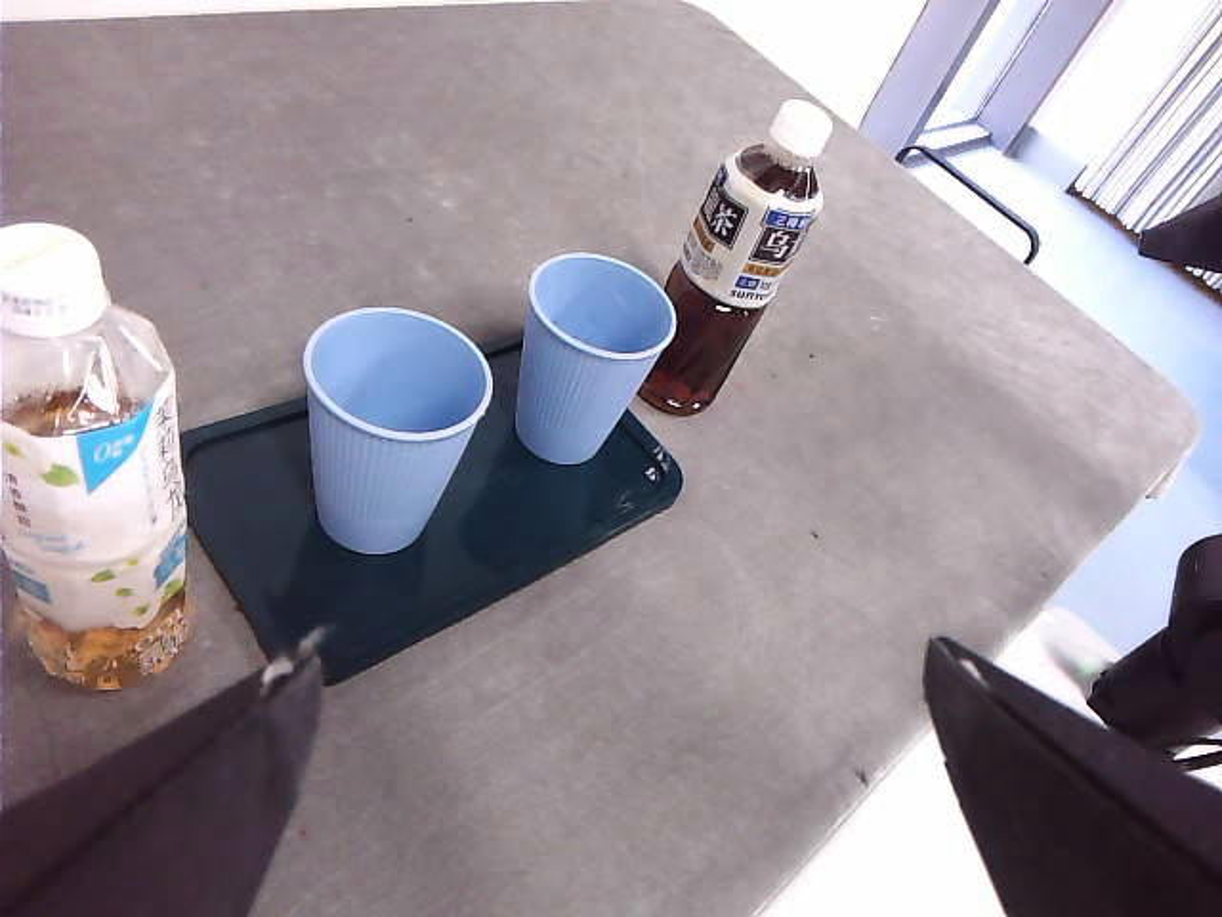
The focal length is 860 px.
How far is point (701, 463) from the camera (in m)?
0.58
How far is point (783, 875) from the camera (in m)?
0.42
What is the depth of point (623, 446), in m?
0.56
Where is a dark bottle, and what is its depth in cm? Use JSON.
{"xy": [745, 258], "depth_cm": 50.4}
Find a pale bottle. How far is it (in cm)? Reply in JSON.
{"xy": [86, 461], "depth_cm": 26.1}
